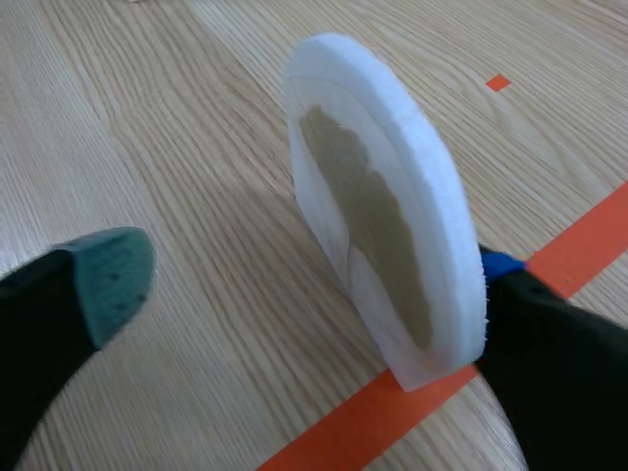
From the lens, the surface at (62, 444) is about 14.7 centimetres away.
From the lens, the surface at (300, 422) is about 14.4 centimetres away.
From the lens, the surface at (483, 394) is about 14.4 centimetres away.
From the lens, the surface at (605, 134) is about 18.9 centimetres away.
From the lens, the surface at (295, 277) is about 17.0 centimetres away.
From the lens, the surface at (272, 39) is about 23.9 centimetres away.
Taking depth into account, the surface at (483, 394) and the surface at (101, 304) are 13.4 centimetres apart.
